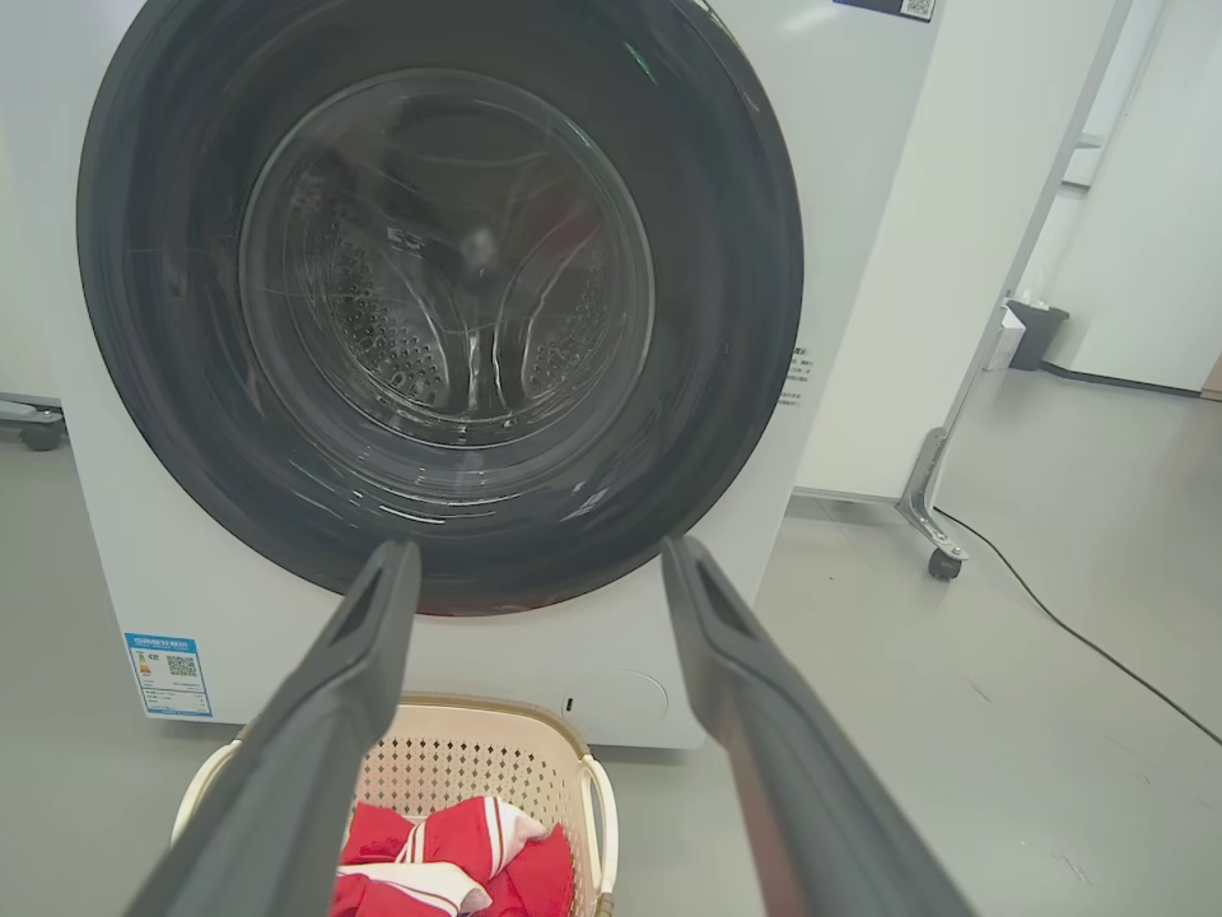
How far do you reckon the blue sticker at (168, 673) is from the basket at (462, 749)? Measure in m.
0.292m.
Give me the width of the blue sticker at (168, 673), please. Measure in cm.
6.2cm.
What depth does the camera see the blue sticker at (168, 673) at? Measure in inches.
22.7in.
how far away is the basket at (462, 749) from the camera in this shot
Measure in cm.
51.8cm.
